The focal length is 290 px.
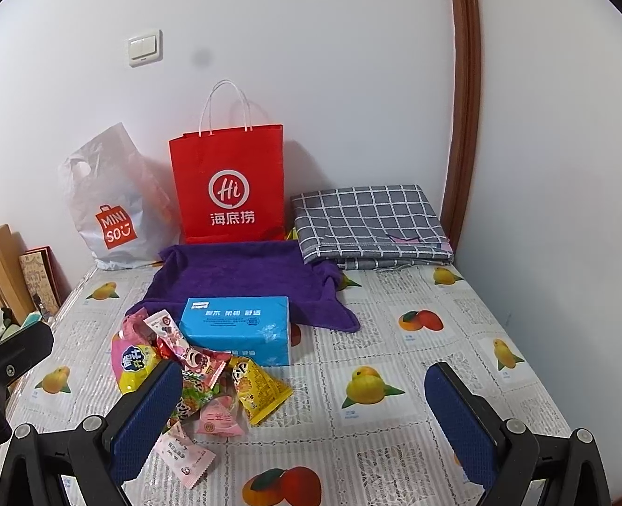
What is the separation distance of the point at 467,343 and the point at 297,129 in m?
0.57

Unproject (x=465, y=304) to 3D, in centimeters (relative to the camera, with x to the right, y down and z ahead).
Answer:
(29.6, 9.3, 48.7)

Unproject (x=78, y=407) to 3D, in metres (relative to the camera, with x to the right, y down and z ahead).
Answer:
(-0.333, 0.209, 0.264)

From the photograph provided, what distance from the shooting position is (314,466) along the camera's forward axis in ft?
0.81

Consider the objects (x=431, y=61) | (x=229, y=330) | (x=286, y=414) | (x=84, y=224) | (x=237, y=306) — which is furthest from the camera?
(x=431, y=61)

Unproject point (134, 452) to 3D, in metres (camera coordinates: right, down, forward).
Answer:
(-0.052, 0.057, 0.057)

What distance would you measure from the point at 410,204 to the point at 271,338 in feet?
1.66

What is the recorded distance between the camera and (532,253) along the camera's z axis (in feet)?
1.59

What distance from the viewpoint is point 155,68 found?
0.51 m

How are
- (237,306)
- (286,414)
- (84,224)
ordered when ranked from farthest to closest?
(84,224) → (237,306) → (286,414)

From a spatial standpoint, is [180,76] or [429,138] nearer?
[180,76]

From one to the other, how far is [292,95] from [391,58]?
26.4 centimetres

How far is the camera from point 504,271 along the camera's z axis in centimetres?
58.1

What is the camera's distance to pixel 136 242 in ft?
1.79

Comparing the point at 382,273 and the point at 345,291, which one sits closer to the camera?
the point at 345,291

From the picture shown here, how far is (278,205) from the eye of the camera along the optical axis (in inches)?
23.27

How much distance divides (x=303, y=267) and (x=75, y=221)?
1.790ft

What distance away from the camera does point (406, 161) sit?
70.7 centimetres

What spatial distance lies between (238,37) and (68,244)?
30.20 inches

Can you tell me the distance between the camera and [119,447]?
50 mm

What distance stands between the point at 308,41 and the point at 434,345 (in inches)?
26.72

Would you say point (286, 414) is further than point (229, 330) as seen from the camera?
No

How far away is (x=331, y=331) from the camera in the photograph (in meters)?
0.43
